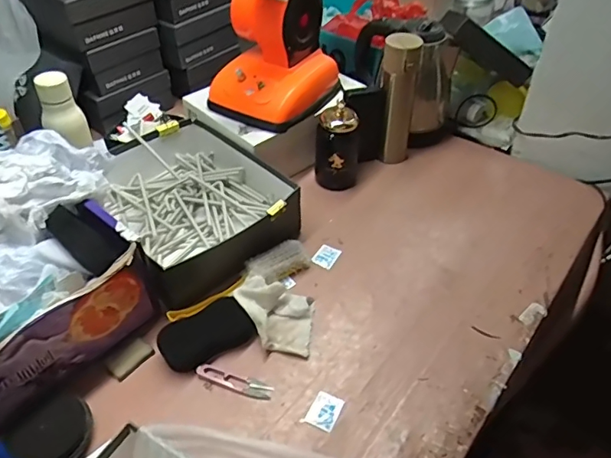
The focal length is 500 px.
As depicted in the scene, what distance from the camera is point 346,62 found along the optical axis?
108.3 cm

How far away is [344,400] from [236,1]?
66.7 centimetres

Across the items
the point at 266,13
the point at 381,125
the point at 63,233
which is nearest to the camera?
the point at 63,233

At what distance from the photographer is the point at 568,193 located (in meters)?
0.894

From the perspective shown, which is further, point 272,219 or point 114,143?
point 114,143

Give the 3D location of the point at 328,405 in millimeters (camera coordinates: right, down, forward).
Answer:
(28, 220, 629)

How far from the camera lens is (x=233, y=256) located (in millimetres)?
753

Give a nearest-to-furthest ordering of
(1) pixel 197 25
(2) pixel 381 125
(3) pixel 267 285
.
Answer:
(3) pixel 267 285 → (2) pixel 381 125 → (1) pixel 197 25

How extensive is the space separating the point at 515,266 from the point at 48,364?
667mm

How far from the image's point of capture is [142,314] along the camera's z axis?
2.309ft

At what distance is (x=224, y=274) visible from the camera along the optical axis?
2.491 feet

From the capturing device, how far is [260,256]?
77.2 cm

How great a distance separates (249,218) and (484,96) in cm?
54.9

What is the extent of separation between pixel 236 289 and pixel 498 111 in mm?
638

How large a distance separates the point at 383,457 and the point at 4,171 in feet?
1.943

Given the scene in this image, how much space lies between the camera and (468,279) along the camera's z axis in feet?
2.543

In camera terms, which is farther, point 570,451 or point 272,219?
point 570,451

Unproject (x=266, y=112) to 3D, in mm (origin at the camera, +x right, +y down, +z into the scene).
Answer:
(-66, -199, 858)

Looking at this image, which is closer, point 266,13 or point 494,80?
point 266,13

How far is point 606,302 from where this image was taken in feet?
3.131

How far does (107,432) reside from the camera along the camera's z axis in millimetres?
625

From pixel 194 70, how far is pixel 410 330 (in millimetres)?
755

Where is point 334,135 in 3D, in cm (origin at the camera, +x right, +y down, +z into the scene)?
(4.9, -16.0, 86.5)
